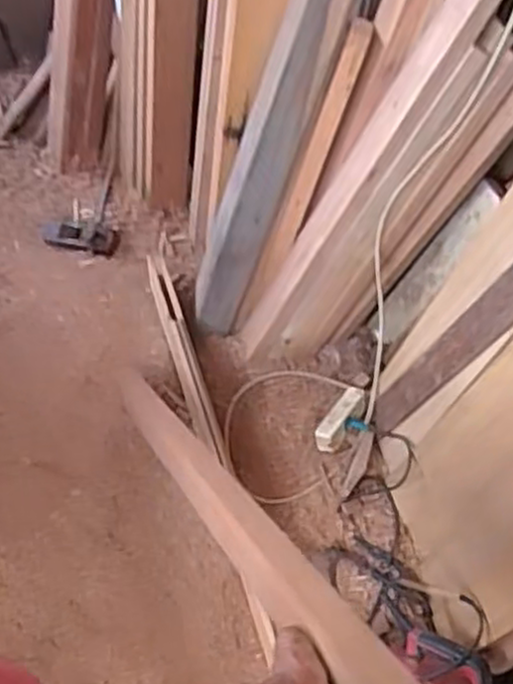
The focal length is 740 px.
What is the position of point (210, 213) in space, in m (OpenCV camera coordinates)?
(-0.092, -0.280, 1.831)

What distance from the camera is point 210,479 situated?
103.8 cm

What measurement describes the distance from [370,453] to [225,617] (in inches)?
17.83

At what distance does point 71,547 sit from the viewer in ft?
5.01

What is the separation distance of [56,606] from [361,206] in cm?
97.0

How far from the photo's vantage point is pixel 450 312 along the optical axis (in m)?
1.30

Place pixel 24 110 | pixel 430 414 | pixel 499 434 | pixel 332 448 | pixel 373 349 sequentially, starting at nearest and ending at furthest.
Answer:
pixel 499 434 < pixel 430 414 < pixel 332 448 < pixel 373 349 < pixel 24 110

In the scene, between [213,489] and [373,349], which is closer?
[213,489]

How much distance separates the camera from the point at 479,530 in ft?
3.98

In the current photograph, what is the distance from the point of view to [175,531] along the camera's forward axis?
1486mm

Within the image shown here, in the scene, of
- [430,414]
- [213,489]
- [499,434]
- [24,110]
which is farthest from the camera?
[24,110]

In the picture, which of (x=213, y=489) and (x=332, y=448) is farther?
(x=332, y=448)

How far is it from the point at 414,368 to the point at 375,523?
323 millimetres

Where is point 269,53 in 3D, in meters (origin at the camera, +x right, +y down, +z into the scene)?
(0.037, -0.517, 1.497)

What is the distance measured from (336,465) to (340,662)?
0.95 meters

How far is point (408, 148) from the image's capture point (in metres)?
1.38

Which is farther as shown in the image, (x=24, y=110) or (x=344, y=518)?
(x=24, y=110)

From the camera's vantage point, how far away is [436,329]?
134.5 centimetres

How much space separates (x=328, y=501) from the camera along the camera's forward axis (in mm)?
1477

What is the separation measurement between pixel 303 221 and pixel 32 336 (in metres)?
0.75

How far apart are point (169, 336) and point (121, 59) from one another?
0.79 metres

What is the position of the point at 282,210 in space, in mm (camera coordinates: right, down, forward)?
(62, -253, 1582)

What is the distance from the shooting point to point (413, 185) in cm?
144.0
